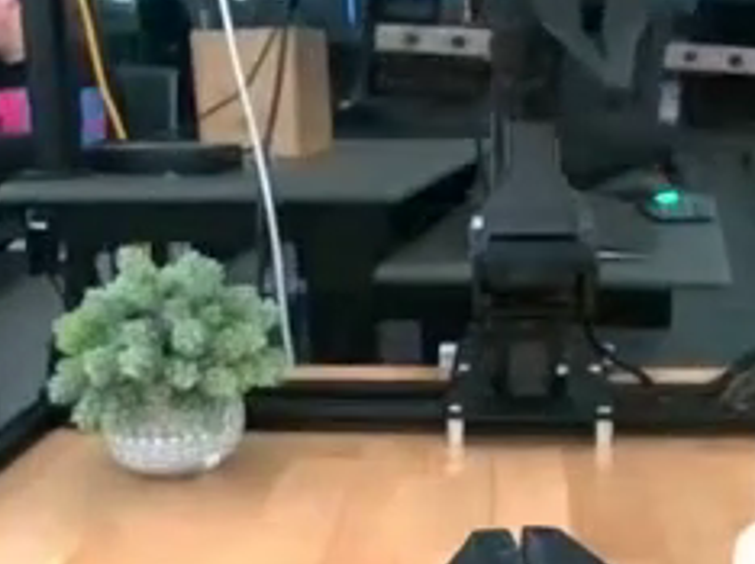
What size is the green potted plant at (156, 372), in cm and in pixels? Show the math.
True size ≈ 12.7 cm
Edges: (101, 434), (236, 286)
Size in pixels = √((236 − 101)² + (434 − 286)²) = 200 px
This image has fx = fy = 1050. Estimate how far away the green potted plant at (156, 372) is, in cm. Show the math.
Depth = focal length × true size / size in pixels = 1050 × 12.7 / 200 = 66.7 cm
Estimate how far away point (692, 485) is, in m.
0.676
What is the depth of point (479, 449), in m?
0.748
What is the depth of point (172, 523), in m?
0.633
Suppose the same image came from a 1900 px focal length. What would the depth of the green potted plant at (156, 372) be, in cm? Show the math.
Depth = focal length × true size / size in pixels = 1900 × 12.7 / 200 = 120.7 cm
